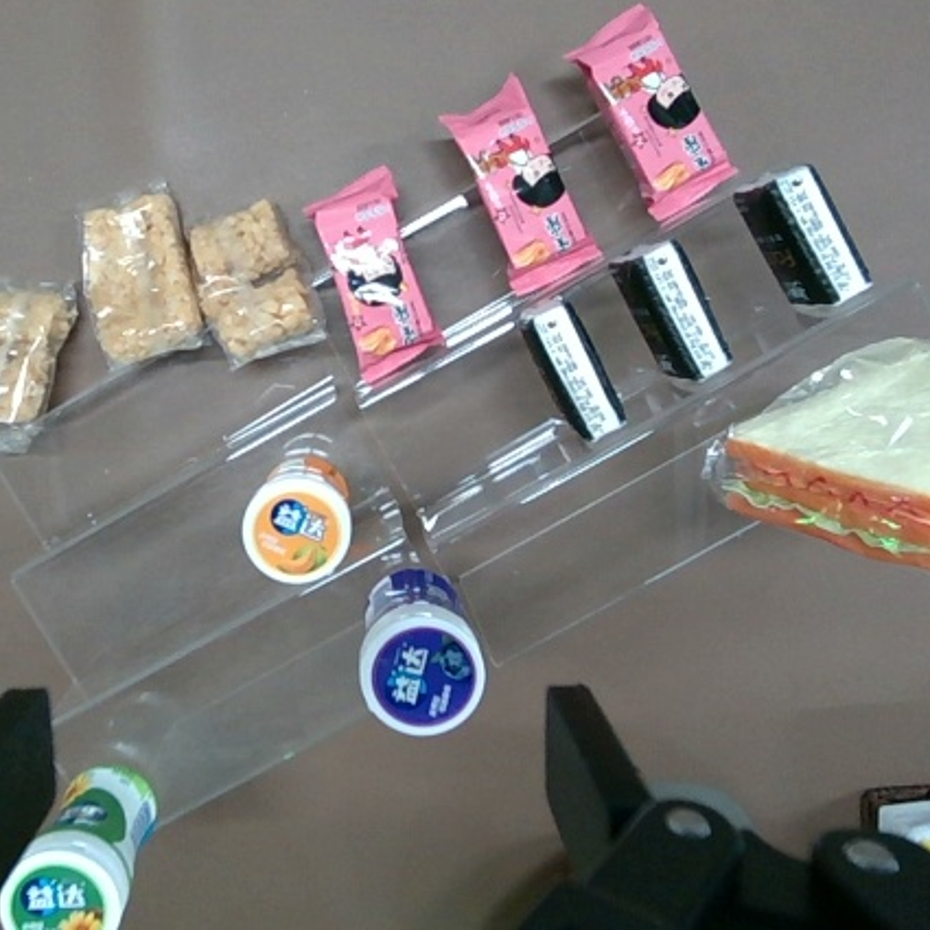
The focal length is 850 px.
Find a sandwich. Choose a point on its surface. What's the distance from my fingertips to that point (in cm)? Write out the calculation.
Where the fingertips would meet: pixel (306, 695), depth ≈ 15.5 cm
Sandwich: pixel (867, 460), depth ≈ 35.9 cm
Forward = object depth − fingertip depth = 35.9 − 15.5 = 20.4 cm
Right of the fingertips ≈ 22.8 cm
Down from the fingertips ≈ -3.0 cm
Straight-line distance = √(forward² + right² + down²) = √(20.4² + 22.8² + (-3.0)²) = 30.7 cm
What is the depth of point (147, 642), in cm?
60.4
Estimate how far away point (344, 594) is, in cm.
59.8
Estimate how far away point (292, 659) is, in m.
0.603
